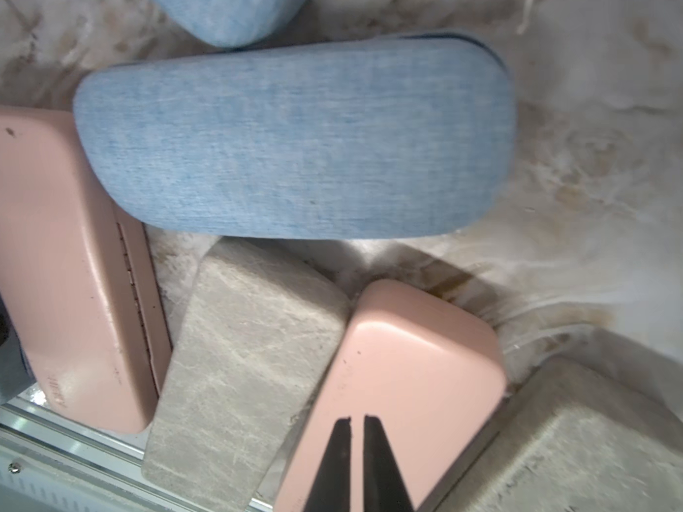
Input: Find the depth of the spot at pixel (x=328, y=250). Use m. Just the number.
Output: 0.157
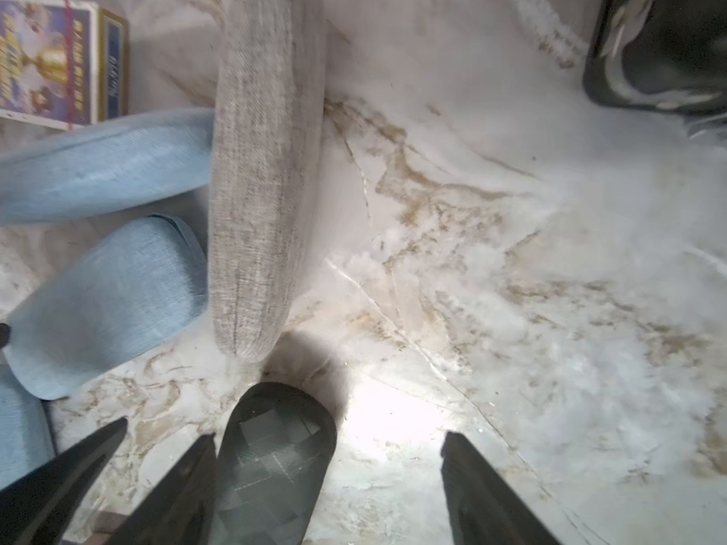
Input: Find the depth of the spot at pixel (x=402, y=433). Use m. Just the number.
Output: 0.203
